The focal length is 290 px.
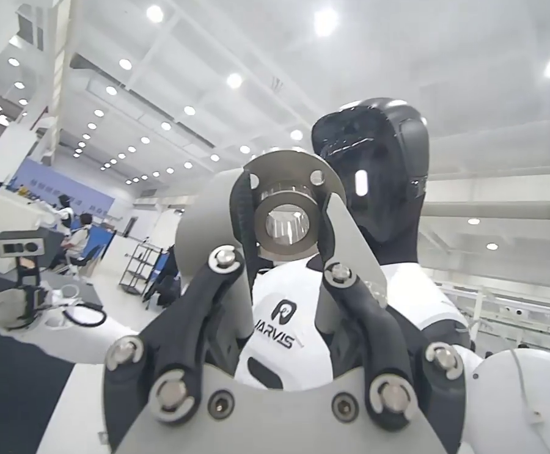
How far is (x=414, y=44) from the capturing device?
4.56 m

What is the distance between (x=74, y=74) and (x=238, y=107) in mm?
4377

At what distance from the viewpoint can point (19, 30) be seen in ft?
17.82

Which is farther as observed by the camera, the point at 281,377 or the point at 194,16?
the point at 194,16

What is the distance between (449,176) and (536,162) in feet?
5.68

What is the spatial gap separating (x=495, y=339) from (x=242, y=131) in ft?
26.50

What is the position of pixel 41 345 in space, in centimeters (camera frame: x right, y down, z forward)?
(-43.0, 21.8, 53.8)

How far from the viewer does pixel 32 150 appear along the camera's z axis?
7137mm

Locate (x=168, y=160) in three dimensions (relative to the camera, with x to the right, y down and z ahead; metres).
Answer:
(-3.171, -1.976, 8.574)

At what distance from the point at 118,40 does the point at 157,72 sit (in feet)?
3.52

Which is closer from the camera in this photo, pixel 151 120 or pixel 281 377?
pixel 281 377

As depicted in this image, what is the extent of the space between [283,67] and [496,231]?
20.562 feet

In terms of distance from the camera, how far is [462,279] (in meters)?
7.71

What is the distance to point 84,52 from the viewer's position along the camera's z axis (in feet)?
22.82

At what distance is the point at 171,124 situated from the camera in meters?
8.21

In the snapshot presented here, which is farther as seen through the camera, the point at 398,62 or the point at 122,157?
the point at 122,157

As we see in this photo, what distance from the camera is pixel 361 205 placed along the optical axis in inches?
17.30

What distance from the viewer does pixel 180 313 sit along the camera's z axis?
0.249 feet

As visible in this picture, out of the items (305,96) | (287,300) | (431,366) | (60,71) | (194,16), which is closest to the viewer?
(431,366)

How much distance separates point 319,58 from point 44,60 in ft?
20.55

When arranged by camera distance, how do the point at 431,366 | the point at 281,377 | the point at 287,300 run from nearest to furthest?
the point at 431,366, the point at 281,377, the point at 287,300

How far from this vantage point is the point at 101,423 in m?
2.04

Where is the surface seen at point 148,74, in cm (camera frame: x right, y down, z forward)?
(-316.7, -379.3, 697.2)
